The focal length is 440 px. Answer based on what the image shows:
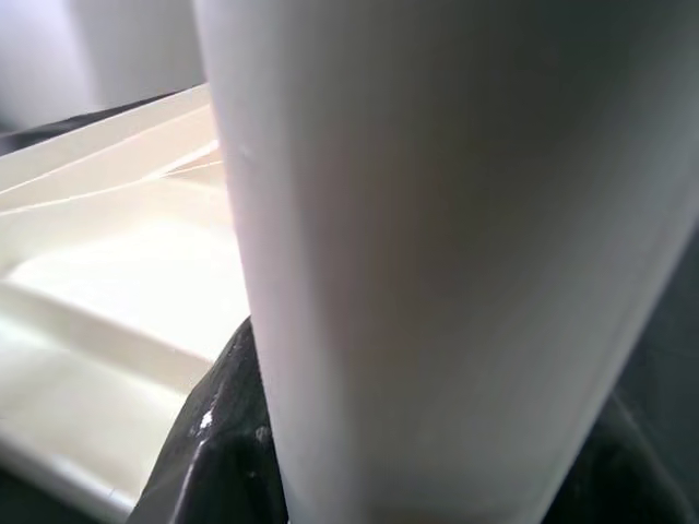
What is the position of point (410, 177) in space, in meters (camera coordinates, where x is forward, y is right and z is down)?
(0.048, 0.007, -0.009)

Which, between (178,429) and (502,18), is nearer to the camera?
(502,18)

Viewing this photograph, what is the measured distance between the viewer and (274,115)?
0.052m

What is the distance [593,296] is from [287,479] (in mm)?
49

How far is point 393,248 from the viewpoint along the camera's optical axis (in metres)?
0.052

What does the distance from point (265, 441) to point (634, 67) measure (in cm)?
6.1

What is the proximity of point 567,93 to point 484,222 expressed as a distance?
0.015m

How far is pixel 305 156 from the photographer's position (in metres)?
0.051

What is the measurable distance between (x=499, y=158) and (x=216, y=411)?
4.9 centimetres

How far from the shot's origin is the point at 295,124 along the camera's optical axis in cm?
5.0

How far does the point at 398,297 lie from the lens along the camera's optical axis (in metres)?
0.054

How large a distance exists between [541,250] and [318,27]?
34 millimetres

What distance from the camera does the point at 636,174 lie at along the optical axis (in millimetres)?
53

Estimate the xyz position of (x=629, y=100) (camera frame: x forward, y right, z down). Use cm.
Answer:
(4.6, 2.9, -1.6)

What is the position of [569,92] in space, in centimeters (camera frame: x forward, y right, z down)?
(4.4, 2.2, -1.6)

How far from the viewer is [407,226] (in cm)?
5.0

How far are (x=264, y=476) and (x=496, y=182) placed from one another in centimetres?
4.8

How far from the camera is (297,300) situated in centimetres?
6.0

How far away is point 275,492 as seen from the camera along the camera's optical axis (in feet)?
0.198
